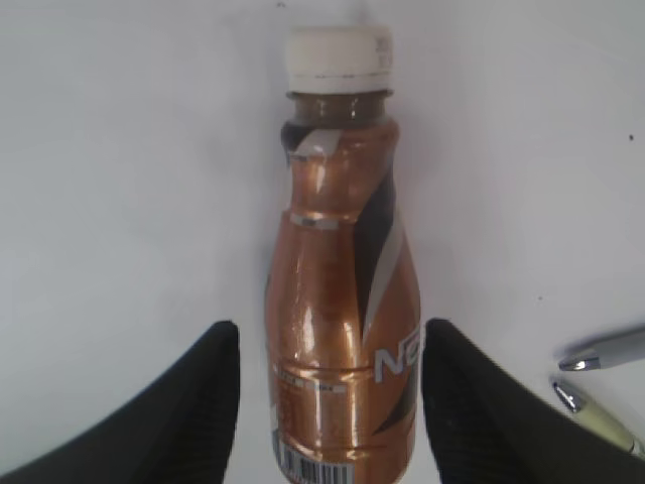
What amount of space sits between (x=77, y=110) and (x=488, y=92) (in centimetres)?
14.9

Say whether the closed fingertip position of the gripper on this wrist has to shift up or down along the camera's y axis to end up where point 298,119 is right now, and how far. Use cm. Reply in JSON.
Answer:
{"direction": "up", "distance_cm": 6.3}

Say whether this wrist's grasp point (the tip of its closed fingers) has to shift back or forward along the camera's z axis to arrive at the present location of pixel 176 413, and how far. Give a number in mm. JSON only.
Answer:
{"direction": "back", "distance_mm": 42}

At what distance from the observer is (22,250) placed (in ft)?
0.655

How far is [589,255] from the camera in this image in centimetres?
20.9

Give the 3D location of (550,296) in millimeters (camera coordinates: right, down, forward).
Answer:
(98, 31, 216)

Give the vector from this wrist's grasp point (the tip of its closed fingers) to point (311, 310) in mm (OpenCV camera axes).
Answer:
(-6, -5, 34)

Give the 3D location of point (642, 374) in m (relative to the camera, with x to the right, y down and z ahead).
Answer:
(0.150, 0.070, 0.234)

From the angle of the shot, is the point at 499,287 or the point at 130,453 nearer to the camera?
the point at 130,453

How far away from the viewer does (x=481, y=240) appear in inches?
8.07

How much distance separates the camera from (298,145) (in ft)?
0.480

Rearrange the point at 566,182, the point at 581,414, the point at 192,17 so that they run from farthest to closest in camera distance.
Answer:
the point at 581,414, the point at 566,182, the point at 192,17

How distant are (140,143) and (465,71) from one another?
122 millimetres

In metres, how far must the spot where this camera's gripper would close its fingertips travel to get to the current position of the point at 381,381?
0.049

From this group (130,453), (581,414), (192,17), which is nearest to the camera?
(130,453)

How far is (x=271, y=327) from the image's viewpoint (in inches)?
6.66

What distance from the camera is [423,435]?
0.801 feet

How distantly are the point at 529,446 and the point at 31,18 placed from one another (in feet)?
0.620

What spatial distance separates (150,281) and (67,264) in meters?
0.033

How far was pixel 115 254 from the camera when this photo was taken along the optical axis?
20.2 centimetres

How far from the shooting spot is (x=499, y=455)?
0.074m

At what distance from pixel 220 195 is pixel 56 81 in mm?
68

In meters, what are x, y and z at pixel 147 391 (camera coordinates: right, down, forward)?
(-0.030, 0.029, 0.086)

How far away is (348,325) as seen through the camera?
0.153 m

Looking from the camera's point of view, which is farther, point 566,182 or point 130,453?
point 566,182

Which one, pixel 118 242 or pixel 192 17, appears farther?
pixel 118 242
